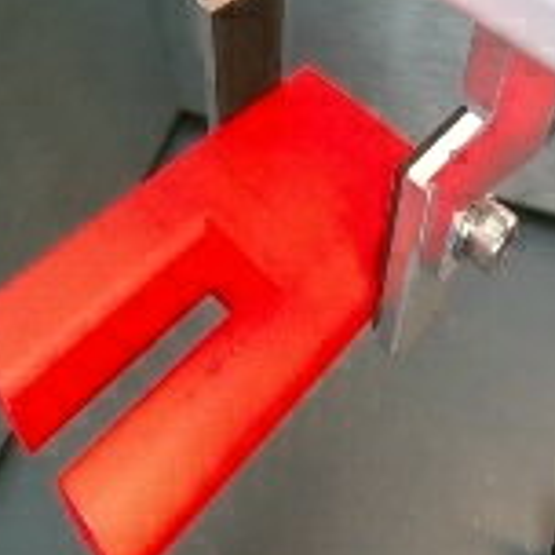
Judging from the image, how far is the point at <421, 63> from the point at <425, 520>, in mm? about 175mm
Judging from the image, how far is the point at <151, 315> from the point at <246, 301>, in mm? about 23mm
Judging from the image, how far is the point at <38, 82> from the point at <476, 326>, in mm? about 214mm
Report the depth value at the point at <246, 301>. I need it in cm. about 13.0cm
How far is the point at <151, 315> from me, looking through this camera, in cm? about 13.5cm
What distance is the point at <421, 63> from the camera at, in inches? about 11.8in
